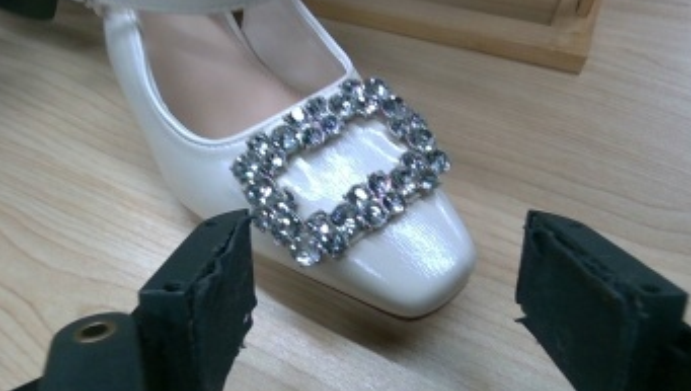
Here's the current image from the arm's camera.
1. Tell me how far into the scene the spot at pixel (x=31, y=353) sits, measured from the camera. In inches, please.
Around 5.2 in.
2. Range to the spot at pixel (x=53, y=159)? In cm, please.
The camera is 18.7 cm from the spot at pixel (x=53, y=159).
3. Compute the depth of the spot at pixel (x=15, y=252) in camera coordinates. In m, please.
Looks like 0.157 m.
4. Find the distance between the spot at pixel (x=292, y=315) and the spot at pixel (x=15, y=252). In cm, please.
The distance is about 10.6 cm.
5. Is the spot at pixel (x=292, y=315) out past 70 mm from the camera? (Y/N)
Y
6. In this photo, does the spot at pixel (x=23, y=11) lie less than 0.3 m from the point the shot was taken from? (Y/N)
Y
